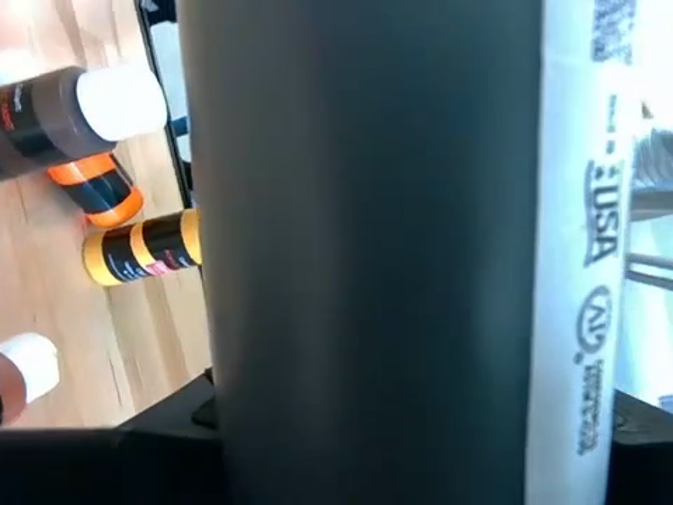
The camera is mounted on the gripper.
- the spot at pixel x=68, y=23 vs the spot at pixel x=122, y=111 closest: the spot at pixel x=122, y=111
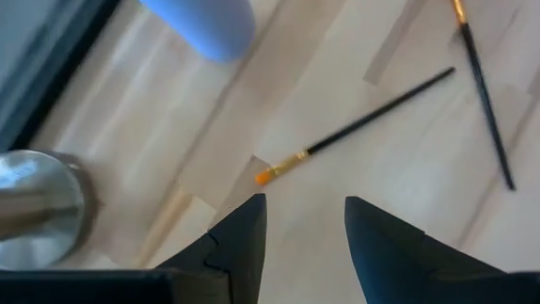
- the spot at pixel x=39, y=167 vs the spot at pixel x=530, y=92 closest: the spot at pixel x=530, y=92
